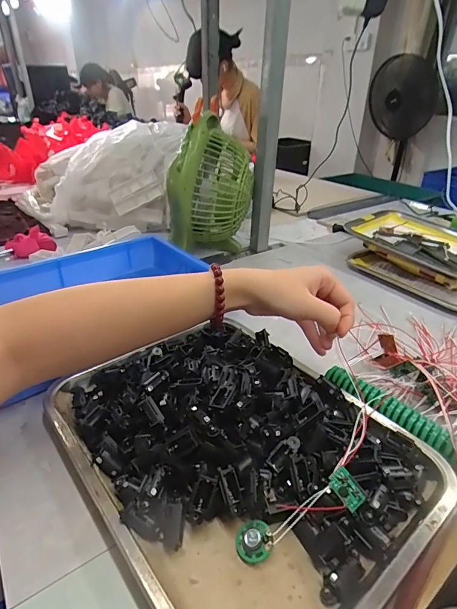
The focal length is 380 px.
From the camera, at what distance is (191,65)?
5.830ft

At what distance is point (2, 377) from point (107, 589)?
0.171 m

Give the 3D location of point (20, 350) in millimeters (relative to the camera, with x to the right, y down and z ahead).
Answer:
(-160, 35, 290)

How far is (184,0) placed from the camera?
5.023 ft

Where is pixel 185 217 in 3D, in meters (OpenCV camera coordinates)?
(-0.079, -0.159, 0.690)

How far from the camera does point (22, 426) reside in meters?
0.392

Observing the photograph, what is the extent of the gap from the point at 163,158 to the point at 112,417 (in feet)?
2.248

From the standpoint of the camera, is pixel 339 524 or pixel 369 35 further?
pixel 369 35

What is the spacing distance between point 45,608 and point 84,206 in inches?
29.65

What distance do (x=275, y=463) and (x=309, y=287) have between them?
0.162m

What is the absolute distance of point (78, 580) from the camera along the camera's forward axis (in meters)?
0.273

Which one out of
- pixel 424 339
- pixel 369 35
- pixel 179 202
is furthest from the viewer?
pixel 369 35

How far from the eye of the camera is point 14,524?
0.305 meters

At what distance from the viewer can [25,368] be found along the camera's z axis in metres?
0.294

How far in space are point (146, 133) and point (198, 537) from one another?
2.800 ft

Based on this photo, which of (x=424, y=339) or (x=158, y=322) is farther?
(x=424, y=339)

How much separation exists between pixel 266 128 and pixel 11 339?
1.909ft

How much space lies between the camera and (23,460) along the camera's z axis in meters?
0.357

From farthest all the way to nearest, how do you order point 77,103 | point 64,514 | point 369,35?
point 369,35
point 77,103
point 64,514

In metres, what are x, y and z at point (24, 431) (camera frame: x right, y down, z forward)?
(-0.210, 0.131, 0.388)

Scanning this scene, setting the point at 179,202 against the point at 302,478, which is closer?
the point at 302,478

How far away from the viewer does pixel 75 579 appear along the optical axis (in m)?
0.273

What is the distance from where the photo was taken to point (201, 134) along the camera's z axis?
25.46 inches
